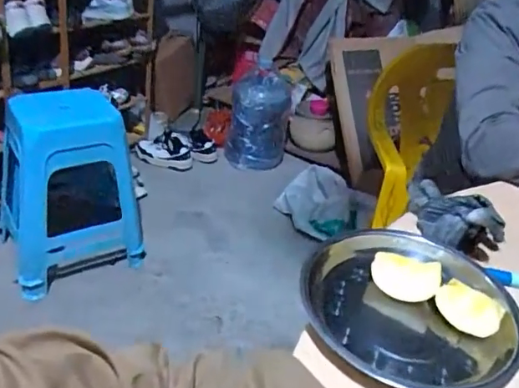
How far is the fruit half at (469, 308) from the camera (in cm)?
42.3
